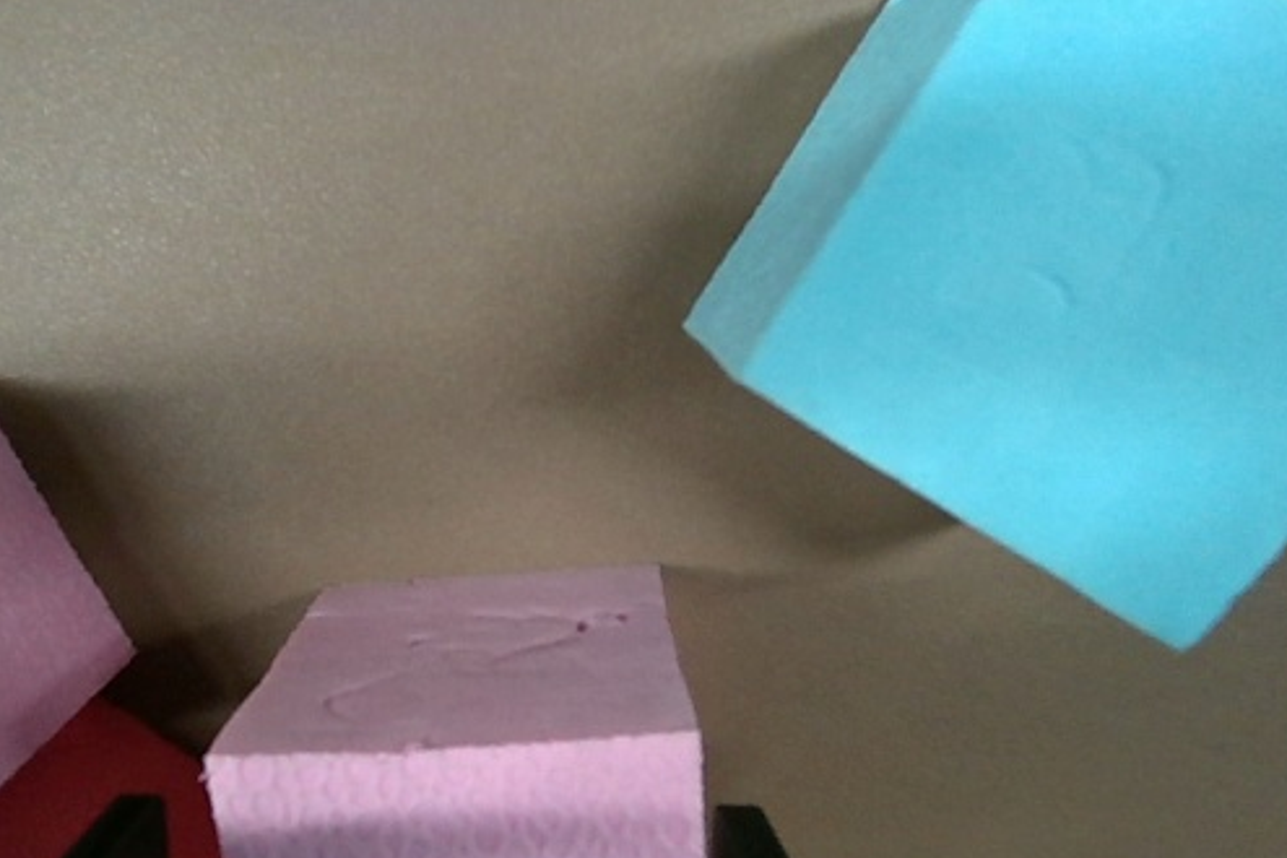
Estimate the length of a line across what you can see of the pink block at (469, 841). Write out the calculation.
True size ≈ 5.9 cm
Edge pixels: (224, 856), (707, 827)
Apparent size = √((707 − 224)² + (856 − 827)²) = 484 px
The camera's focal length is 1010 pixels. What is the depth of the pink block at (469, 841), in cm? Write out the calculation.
Distance from the camera = focal length × true size ÷ apparent size = 1010 × 5.9 ÷ 484 = 12.3 cm
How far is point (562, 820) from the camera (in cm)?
12.0
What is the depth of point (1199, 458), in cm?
10.6
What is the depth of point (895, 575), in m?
0.17
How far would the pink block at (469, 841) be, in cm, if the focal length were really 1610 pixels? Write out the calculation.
Distance from the camera = focal length × true size ÷ apparent size = 1610 × 5.9 ÷ 484 = 19.6 cm
